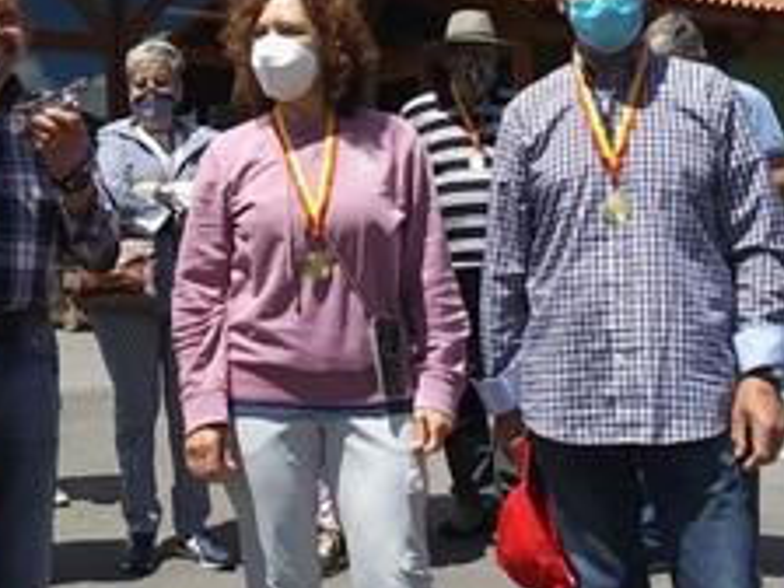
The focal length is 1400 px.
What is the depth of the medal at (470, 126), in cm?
468.0
